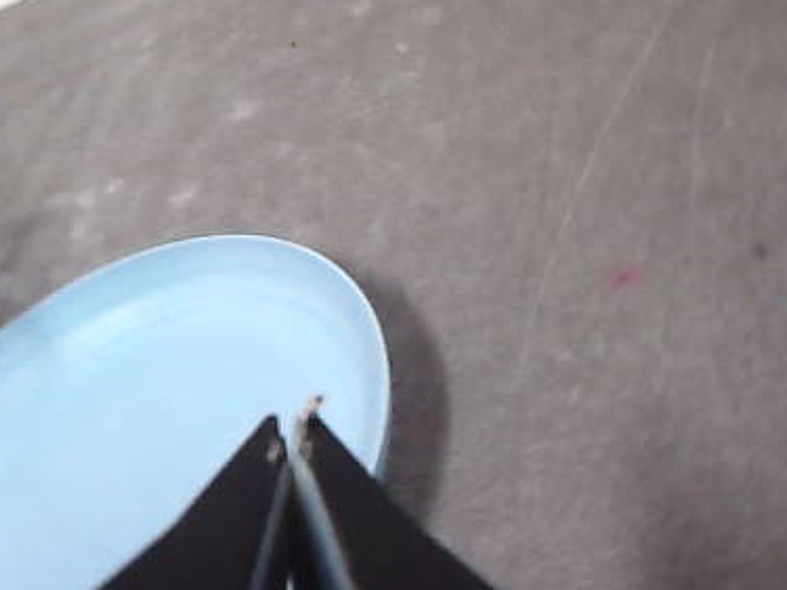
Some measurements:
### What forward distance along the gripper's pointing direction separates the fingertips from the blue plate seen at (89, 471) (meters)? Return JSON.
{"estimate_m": 0.156}

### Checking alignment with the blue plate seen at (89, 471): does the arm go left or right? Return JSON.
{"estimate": "left"}

